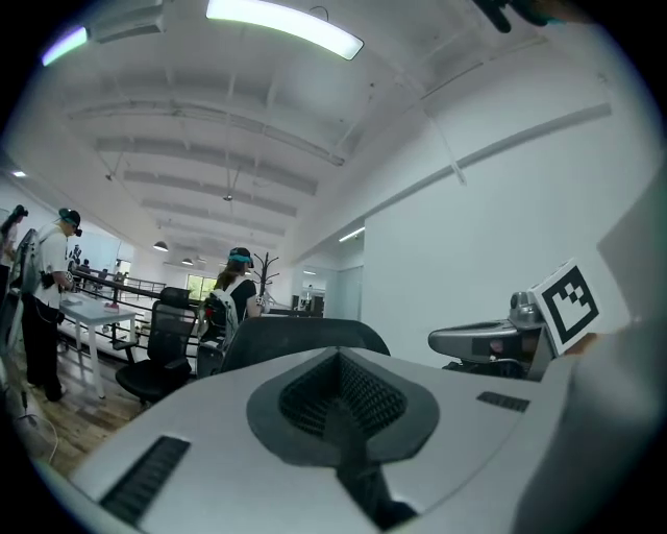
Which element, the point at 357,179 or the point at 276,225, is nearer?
the point at 357,179

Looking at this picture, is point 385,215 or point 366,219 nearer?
point 385,215

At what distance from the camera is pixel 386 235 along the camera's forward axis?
136.8 centimetres

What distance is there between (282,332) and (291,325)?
22mm

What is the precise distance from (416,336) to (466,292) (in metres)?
0.43

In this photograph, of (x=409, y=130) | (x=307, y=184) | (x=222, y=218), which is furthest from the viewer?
(x=222, y=218)

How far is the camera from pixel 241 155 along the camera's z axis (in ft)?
7.96

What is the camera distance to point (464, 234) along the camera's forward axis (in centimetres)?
79.0

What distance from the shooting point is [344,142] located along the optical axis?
2.01m

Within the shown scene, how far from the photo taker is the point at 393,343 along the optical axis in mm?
1083

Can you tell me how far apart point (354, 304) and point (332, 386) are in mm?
4308

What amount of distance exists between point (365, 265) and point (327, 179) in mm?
2212

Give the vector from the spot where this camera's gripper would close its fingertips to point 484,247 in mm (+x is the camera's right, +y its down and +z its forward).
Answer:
(798, -169, 571)

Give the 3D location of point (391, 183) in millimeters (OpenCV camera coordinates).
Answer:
(506, -803, 1333)

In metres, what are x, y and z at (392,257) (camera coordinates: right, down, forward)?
(0.456, -0.097, 1.265)

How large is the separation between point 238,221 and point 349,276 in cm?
398.1

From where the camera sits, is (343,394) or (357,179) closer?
(343,394)

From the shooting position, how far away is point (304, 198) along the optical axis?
146.99 inches

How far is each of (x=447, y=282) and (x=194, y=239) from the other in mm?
7323

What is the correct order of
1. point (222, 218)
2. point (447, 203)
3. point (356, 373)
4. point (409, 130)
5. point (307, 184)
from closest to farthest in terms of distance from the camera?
point (356, 373)
point (447, 203)
point (409, 130)
point (307, 184)
point (222, 218)

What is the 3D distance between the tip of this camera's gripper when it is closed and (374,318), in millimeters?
1293

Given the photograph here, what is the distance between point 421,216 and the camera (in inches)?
42.30

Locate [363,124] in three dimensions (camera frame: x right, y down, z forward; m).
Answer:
(0.361, -2.008, 1.735)

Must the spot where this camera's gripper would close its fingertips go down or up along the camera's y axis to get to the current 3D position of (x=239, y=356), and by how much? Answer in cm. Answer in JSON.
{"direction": "down", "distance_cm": 8.2}

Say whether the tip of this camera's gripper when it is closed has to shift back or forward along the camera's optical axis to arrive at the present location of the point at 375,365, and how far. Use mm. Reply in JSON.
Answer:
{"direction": "back", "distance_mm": 31}

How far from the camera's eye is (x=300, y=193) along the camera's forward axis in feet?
11.55

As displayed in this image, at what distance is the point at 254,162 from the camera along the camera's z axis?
2603 mm
